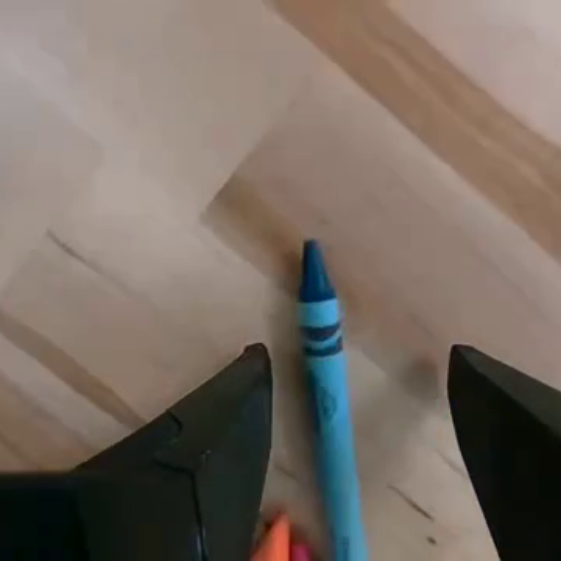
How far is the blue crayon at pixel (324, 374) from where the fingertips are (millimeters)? 10 millimeters.
